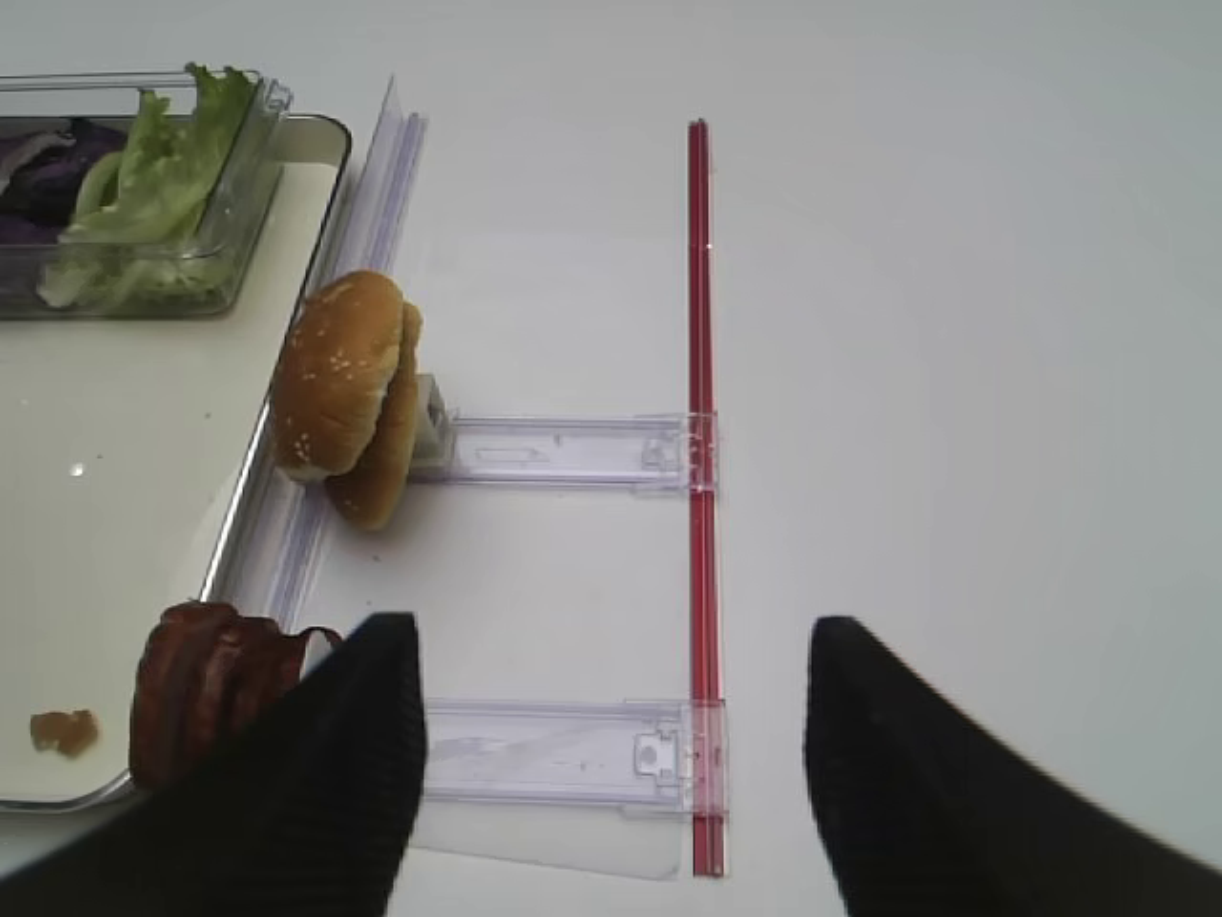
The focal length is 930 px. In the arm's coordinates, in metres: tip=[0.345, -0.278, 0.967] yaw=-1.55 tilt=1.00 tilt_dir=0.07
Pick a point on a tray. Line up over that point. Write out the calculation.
Tray: at (128, 419)
Going straight down, the gripper lands at: (653, 904)
Offset right in the image ~ -0.222 m
Offset up in the image ~ 0.189 m
Image right, in the arm's axes = (cos(yaw), sin(yaw)) = (cos(-1.55), sin(-1.55)) = (0.021, -1.000)
Image up, in the arm's axes = (-sin(yaw), cos(yaw)) = (1.000, 0.021)
Move = offset right * image right + offset up * image up = -0.222 * (0.021, -1.000) + 0.189 * (1.000, 0.021) = (0.184, 0.226) m
New position = tip + move = (0.345, -0.278) + (0.184, 0.226) = (0.529, -0.052) m
Distance to move = sqrt(0.184**2 + 0.226**2) = 0.291 m
Lined up before the move (within 0.02 m)? 0.291 >= 0.02, so no
